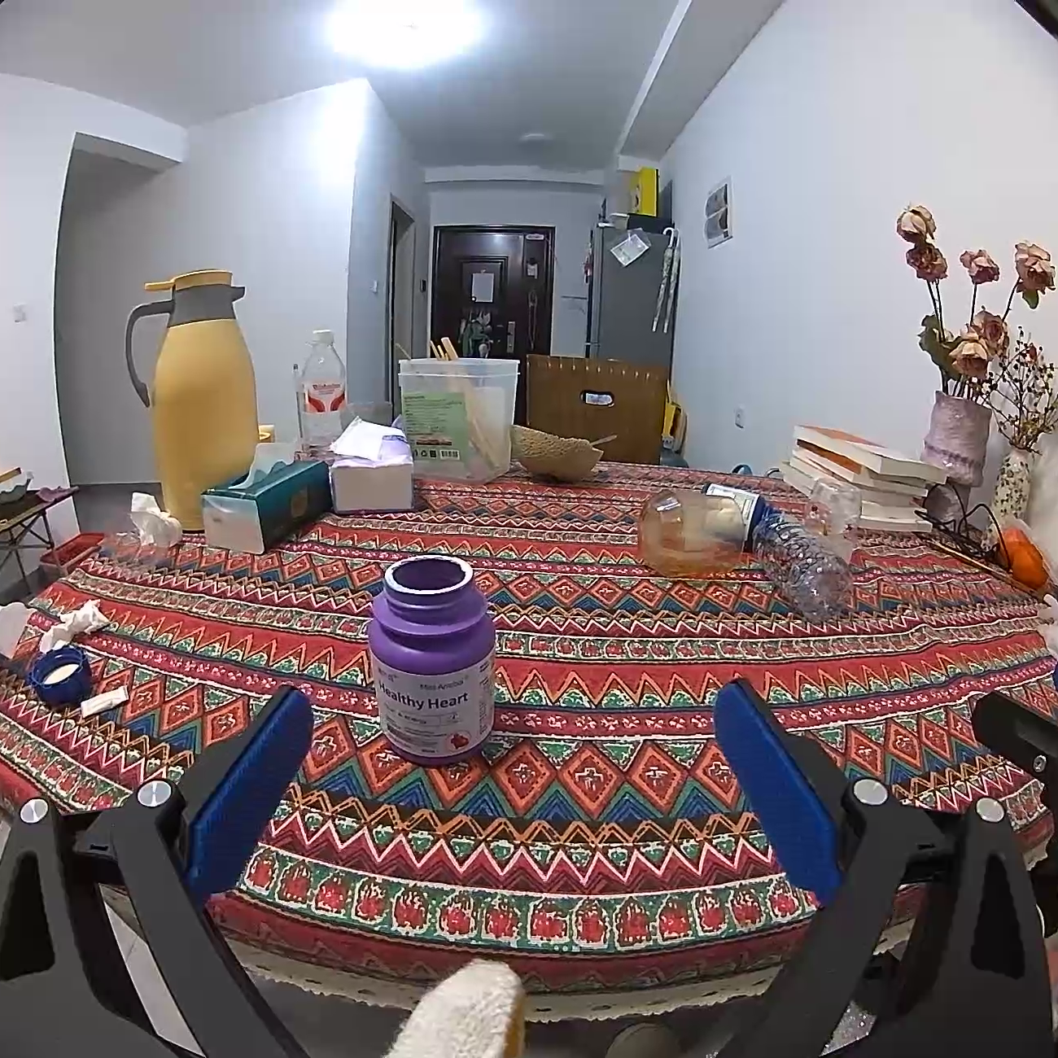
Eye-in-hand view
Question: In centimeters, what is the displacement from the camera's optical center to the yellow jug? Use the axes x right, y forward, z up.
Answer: -34.0, 46.5, 17.4

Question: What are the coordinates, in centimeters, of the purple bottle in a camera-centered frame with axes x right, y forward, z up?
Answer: -3.4, 21.6, -3.4

